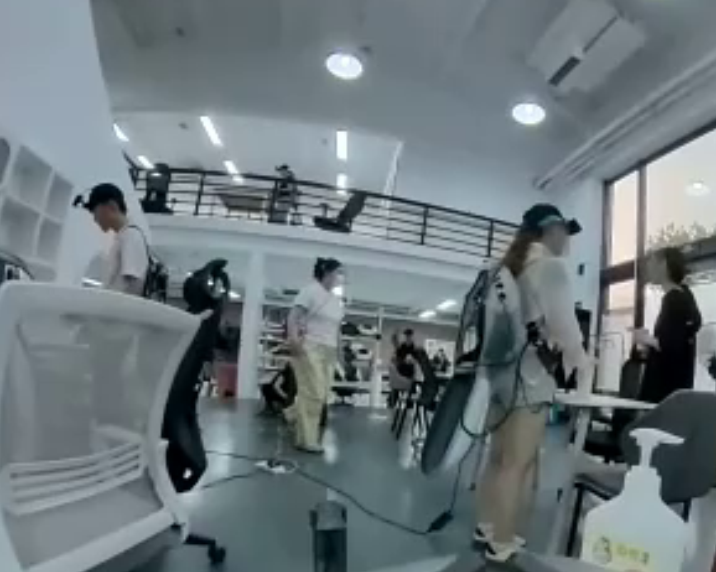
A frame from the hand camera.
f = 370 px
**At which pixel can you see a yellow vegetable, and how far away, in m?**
I can't tell, because I don't see any yellow vegetable.

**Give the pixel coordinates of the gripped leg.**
I'd need a view that shows the gripped leg, and this one doesn't.

**Where in the image do you see a pump bottle, and how far from the camera (in m)?**
(x=640, y=511), 0.24 metres

